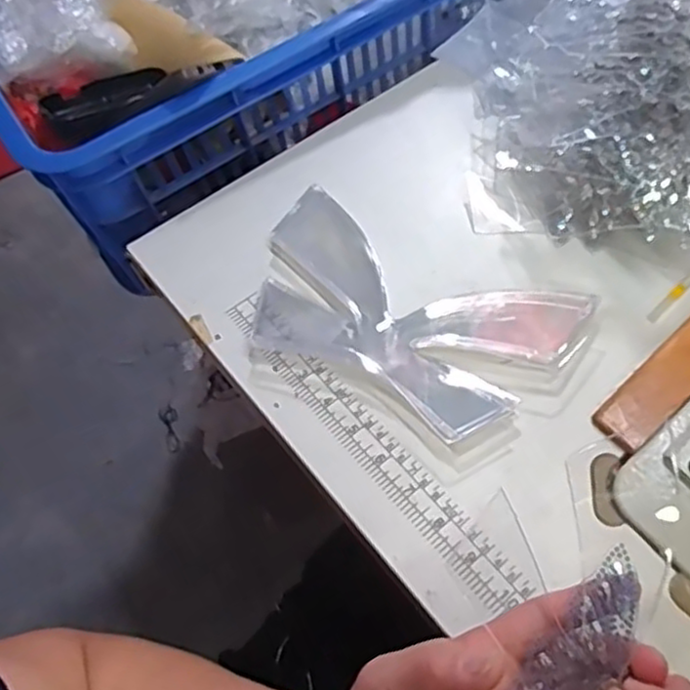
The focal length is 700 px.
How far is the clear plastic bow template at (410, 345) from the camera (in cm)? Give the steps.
Edge pixels: (270, 235), (574, 358)
Actual size ≈ 21.6 cm
Size in the image = sqrt((574 - 270)^2 + (358 - 235)^2) = 328 px
Distance from the camera = focal length * actual size / size in the image = 700 * 21.6 / 328 = 46.1 cm
